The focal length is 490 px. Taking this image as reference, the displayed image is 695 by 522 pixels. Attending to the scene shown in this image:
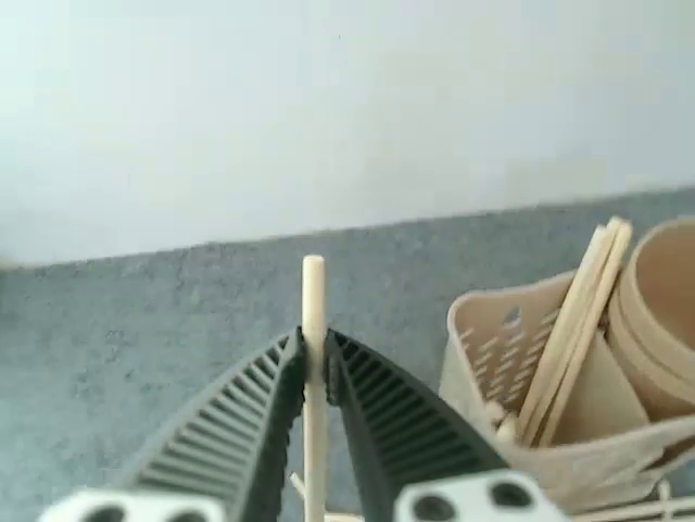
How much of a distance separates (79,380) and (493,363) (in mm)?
310

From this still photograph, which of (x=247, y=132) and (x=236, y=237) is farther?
(x=236, y=237)

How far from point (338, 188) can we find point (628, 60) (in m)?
0.242

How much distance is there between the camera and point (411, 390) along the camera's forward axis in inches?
3.99

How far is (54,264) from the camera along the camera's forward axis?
46.1 cm

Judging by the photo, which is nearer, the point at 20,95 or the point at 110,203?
the point at 20,95

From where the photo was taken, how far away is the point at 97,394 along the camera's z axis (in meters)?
0.374

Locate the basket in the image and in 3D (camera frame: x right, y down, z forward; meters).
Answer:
(522, 358), at (0.096, 0.052, 0.266)

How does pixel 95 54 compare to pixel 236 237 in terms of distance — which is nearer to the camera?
pixel 95 54

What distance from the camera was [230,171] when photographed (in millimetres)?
405

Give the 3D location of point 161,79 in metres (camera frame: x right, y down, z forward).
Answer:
(-0.127, -0.126, 0.341)

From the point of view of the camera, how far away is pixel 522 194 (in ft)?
1.500

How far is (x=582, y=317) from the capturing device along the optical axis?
0.739 feet

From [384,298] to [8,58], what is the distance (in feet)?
1.048

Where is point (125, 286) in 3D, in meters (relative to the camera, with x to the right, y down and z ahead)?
(-0.197, 0.022, 0.441)

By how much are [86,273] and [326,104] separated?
27.1 centimetres

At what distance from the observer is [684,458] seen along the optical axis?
251 millimetres

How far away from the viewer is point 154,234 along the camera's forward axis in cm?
44.8
